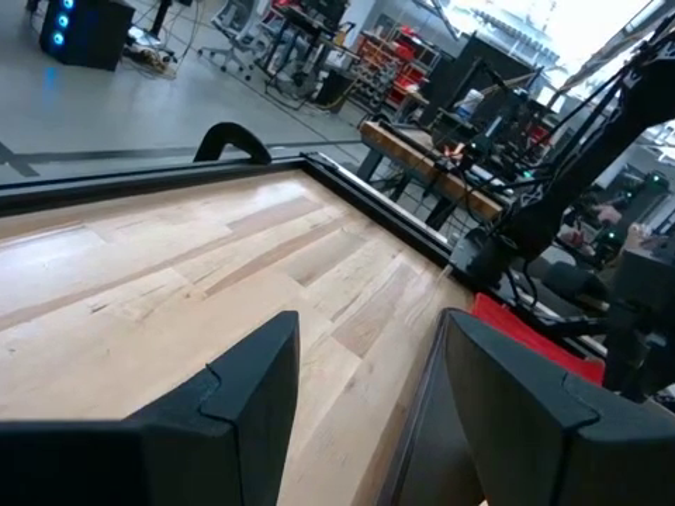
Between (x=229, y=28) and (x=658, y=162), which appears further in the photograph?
(x=229, y=28)

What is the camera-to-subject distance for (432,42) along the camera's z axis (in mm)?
4675

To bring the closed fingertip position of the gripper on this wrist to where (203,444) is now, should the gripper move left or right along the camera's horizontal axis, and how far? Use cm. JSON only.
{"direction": "left", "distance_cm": 2.5}

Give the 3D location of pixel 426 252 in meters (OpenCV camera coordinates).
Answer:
(0.151, -0.001, 0.772)

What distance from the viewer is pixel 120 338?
301mm

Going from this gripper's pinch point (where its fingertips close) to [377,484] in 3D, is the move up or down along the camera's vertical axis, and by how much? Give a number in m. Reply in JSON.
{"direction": "down", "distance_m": 0.139}

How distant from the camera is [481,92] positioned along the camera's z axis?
11.477 feet

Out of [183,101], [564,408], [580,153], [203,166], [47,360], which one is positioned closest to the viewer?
[564,408]

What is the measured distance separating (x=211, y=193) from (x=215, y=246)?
4.69 inches

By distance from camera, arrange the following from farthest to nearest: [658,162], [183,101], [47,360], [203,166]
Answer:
1. [183,101]
2. [658,162]
3. [203,166]
4. [47,360]

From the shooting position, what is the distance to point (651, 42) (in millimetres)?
544

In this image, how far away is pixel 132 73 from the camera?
3834 millimetres

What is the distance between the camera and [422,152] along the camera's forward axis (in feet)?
6.41

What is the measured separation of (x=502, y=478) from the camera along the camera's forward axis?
0.256 ft

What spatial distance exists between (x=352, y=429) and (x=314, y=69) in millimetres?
5166

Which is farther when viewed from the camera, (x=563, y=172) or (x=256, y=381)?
(x=563, y=172)

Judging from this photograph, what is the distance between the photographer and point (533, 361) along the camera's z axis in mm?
78

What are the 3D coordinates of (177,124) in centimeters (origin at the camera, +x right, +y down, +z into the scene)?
(-119.9, -96.5, 341.6)

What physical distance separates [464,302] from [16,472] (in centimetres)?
68.6

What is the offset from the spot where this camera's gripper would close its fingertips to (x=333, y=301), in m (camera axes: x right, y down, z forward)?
(-0.014, 0.032, 0.378)

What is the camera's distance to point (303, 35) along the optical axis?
492.2 centimetres

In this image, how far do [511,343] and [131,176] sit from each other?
1.465 feet

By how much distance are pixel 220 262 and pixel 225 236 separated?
0.166 feet

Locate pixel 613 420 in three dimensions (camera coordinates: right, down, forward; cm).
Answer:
(3.6, 2.2, 5.9)

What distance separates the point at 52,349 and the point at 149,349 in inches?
2.26

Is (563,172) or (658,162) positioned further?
(658,162)

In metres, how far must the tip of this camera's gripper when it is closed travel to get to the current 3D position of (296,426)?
0.23
